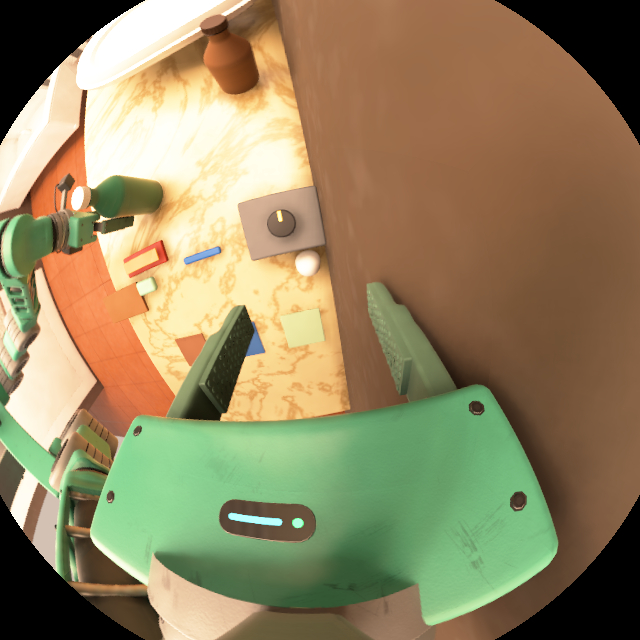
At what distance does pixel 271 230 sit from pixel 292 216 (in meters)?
0.041

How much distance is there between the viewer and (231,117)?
0.270 meters

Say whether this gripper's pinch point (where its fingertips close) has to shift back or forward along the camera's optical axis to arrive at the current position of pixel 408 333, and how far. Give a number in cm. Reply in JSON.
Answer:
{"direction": "back", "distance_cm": 6.1}

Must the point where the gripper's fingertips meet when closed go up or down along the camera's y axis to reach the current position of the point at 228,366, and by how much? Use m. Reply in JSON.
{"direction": "down", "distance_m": 0.034}

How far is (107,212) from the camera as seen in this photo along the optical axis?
7.83 inches

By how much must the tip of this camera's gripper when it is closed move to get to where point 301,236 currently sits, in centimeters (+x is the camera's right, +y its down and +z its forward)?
(-2.4, -13.5, 21.6)

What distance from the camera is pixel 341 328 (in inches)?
17.56

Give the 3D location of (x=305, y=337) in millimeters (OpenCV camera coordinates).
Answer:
(-34, 41, 513)

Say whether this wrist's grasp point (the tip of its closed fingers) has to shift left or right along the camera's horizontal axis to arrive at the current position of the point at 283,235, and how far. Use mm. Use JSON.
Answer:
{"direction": "left", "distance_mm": 52}

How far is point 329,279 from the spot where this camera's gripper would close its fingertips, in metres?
0.322

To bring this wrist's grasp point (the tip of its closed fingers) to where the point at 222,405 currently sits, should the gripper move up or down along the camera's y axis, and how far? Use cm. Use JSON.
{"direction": "down", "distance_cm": 5.0}

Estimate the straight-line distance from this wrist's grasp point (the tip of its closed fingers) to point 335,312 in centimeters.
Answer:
35.3

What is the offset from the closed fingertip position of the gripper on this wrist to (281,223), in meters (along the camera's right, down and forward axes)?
(-0.054, -0.147, 0.185)

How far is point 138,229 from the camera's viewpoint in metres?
0.343

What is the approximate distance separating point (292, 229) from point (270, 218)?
0.041 meters

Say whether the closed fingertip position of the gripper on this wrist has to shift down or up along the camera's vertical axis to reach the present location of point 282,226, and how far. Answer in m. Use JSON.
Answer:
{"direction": "up", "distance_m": 0.143}

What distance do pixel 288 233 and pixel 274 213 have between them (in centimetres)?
4.1

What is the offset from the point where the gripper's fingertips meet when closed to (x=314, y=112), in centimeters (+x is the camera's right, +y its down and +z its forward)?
(0.2, -22.7, 2.6)

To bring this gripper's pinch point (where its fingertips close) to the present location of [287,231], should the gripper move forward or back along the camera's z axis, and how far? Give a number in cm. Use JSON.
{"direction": "forward", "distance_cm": 19.3}

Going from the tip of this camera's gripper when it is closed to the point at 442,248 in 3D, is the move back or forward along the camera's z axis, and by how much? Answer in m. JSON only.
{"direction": "back", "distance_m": 0.085}
